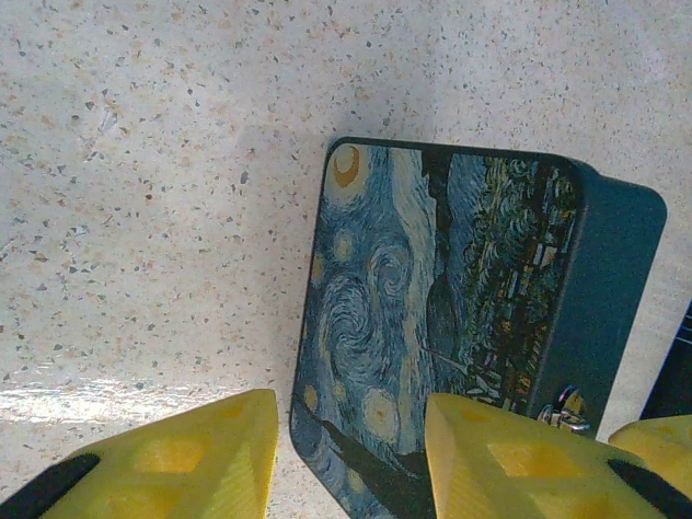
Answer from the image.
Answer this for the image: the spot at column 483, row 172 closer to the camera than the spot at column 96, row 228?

yes

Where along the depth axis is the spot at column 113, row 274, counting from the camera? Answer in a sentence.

In this image, the depth of the spot at column 113, row 274 is roughly 17.2 centimeters.

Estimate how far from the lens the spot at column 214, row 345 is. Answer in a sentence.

The estimated depth of the spot at column 214, row 345 from the camera is 20.7 centimeters.

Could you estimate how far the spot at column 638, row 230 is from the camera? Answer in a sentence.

The spot at column 638, row 230 appears at a camera distance of 13.5 centimeters.

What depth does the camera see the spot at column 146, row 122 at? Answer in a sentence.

The z-distance from the camera to the spot at column 146, row 122 is 16.4 centimeters.

